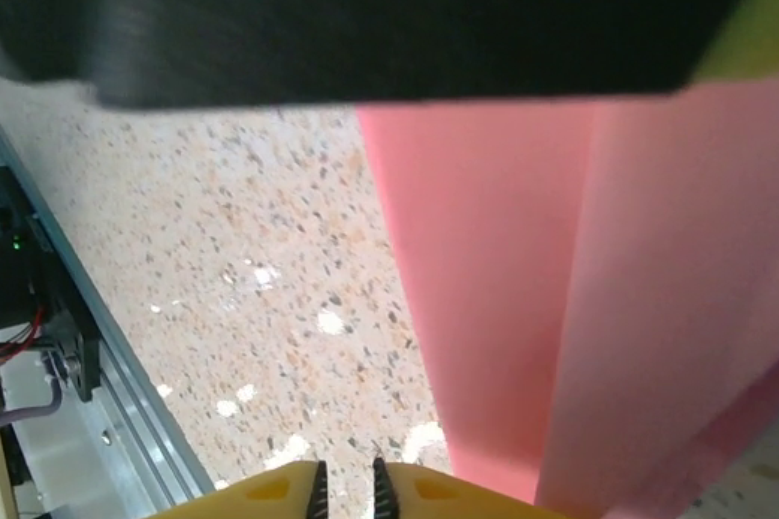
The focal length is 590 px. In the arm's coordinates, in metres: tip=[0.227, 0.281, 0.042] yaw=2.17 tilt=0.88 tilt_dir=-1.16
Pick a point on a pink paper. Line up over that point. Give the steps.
Pink paper: at (519, 281)
Where the gripper would land: (491, 411)
Offset right in the image ≈ 0.003 m
Offset up in the image ≈ 0.028 m
Image right, in the arm's axes = (cos(yaw), sin(yaw)) = (cos(2.17), sin(2.17)) = (-0.564, 0.826)
Image up, in the arm's axes = (-sin(yaw), cos(yaw)) = (-0.826, -0.564)
Move = offset right * image right + offset up * image up = 0.003 * (-0.564, 0.826) + 0.028 * (-0.826, -0.564) = (-0.025, -0.013) m
Goal = tip + move = (0.227, 0.281) + (-0.025, -0.013) = (0.202, 0.268) m
Length of the move = sqrt((-0.025)^2 + (-0.013)^2) = 0.028 m
Lined up before the move (within 0.02 m)? 0.028 >= 0.02, so no
